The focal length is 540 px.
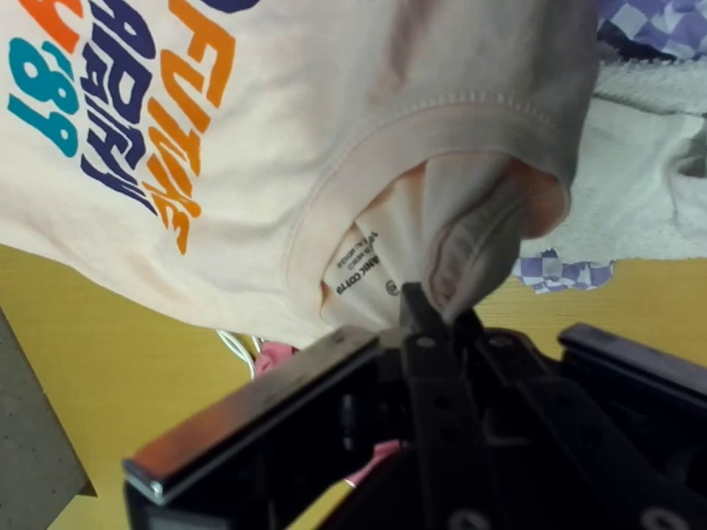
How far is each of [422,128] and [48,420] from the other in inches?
29.13

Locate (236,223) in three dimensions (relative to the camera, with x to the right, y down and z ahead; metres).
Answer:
(-0.044, -0.015, 0.199)

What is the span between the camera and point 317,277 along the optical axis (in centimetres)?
18.7

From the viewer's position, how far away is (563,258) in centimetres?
37.5

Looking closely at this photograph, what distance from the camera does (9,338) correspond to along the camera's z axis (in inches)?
26.08

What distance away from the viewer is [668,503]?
0.239 ft

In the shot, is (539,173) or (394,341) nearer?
(394,341)

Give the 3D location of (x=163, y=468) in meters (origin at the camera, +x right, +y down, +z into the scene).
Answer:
(-0.030, 0.033, 0.086)

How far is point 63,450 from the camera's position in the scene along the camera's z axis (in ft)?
2.407

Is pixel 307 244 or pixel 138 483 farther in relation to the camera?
pixel 307 244

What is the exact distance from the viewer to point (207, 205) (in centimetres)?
20.2

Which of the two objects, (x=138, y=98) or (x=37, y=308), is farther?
(x=37, y=308)

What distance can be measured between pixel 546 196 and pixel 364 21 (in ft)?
0.251

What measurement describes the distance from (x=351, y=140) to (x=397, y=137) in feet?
0.049

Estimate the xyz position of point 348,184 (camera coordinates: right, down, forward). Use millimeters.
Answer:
(-2, -26, 173)

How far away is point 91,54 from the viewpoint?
7.40 inches

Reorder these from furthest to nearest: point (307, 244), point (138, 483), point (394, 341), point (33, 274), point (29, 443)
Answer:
point (29, 443) > point (33, 274) > point (307, 244) > point (394, 341) > point (138, 483)

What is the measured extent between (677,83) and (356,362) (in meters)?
0.247

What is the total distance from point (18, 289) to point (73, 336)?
0.082 meters

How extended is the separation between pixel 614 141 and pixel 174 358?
0.491 m

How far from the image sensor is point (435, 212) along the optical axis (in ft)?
0.542

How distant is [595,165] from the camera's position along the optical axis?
29.7 cm

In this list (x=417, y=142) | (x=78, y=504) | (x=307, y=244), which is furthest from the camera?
(x=78, y=504)
